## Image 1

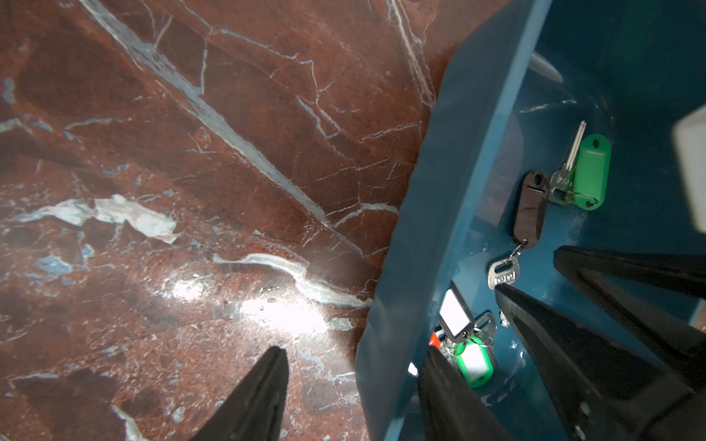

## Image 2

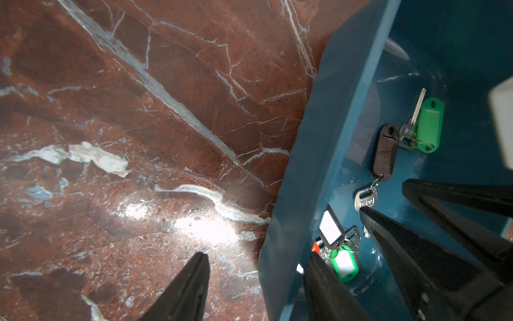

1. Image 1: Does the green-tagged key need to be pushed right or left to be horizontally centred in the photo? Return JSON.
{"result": "left"}
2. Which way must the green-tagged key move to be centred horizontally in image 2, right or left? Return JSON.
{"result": "left"}
